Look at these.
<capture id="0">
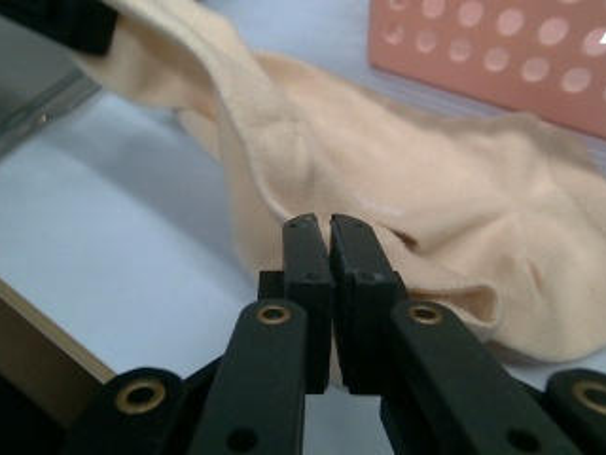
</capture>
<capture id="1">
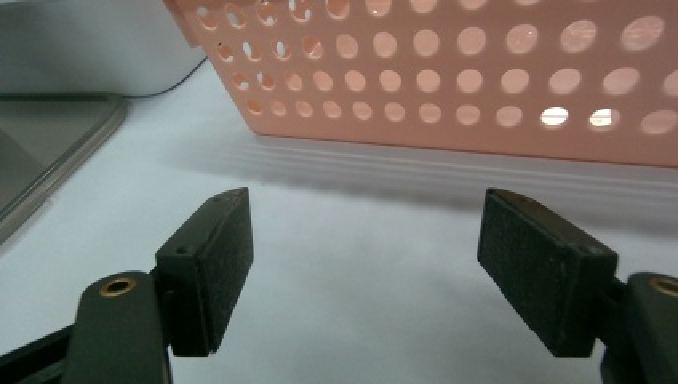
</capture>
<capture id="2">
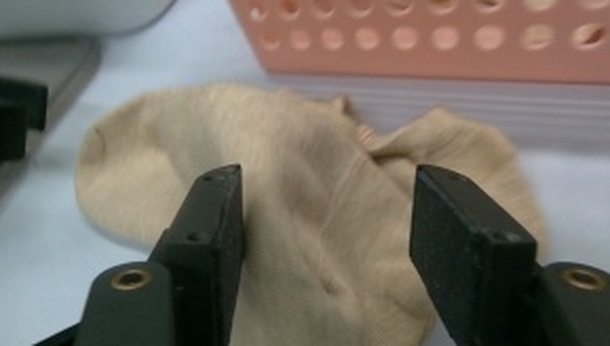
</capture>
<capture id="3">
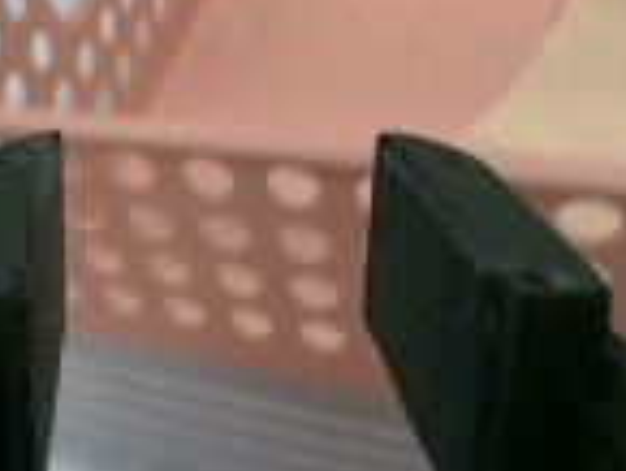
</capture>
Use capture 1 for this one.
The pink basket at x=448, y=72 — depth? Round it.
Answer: The distance from the camera to the pink basket at x=448, y=72 is 13 centimetres.
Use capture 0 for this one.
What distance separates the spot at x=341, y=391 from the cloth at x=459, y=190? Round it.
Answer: Measured point to point, the spot at x=341, y=391 and the cloth at x=459, y=190 are 8 centimetres apart.
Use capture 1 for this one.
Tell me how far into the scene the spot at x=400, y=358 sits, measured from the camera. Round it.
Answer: The photo places the spot at x=400, y=358 at a depth of 11 centimetres.
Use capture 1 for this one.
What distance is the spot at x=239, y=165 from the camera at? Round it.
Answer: The spot at x=239, y=165 has a depth from the camera of 19 centimetres.
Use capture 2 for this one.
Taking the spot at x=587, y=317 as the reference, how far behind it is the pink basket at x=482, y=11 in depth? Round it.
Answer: Relative to the camera, the pink basket at x=482, y=11 is deeper than the spot at x=587, y=317 by 9 centimetres.
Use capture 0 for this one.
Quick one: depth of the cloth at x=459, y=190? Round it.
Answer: The photo places the cloth at x=459, y=190 at a depth of 15 centimetres.
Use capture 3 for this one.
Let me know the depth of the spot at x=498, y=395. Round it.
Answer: The z-distance from the camera to the spot at x=498, y=395 is 8 centimetres.
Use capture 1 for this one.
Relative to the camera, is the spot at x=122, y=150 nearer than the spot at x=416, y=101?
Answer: no
